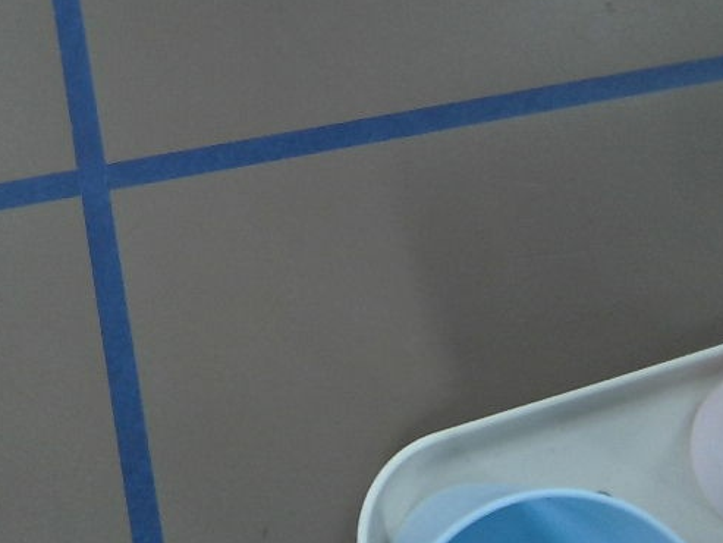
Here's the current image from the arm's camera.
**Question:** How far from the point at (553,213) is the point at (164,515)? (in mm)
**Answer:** Approx. 174mm

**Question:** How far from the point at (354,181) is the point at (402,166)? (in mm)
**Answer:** Approx. 19mm

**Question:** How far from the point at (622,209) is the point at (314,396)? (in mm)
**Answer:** Approx. 134mm

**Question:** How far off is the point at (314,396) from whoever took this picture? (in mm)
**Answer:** Approx. 236mm

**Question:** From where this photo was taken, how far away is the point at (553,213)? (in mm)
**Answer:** Approx. 256mm

